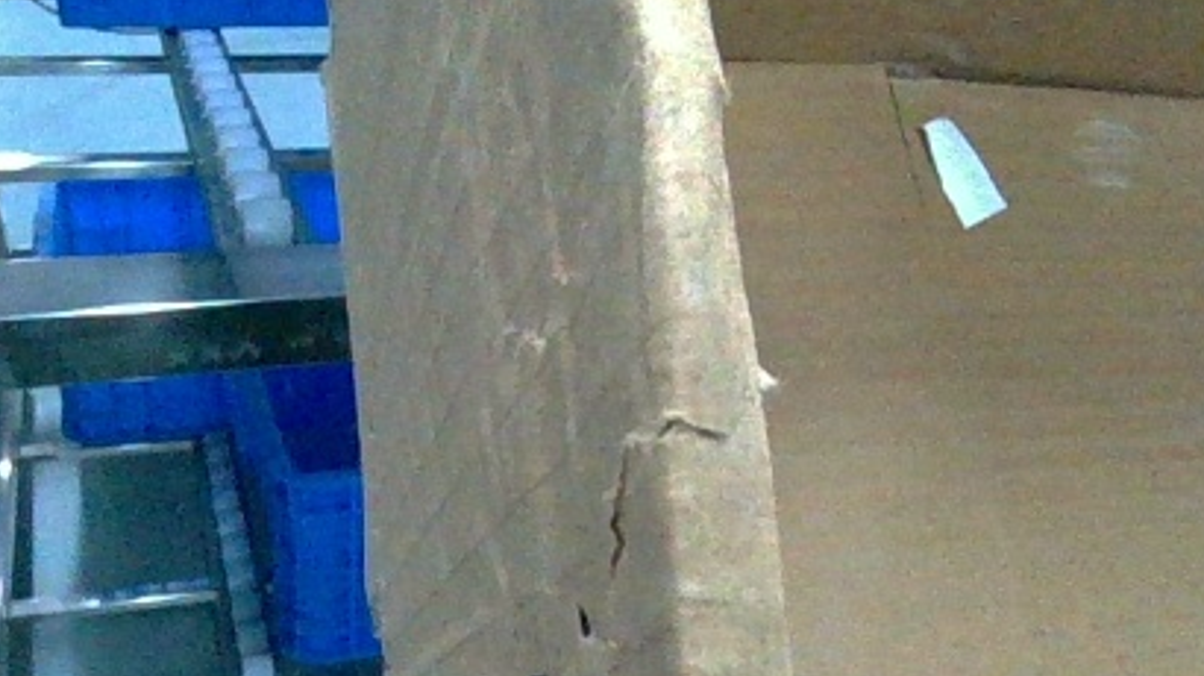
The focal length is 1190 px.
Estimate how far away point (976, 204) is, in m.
0.32
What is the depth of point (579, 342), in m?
0.08
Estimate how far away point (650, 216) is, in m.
0.07
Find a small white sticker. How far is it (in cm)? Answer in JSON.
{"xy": [967, 180], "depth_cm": 31.8}
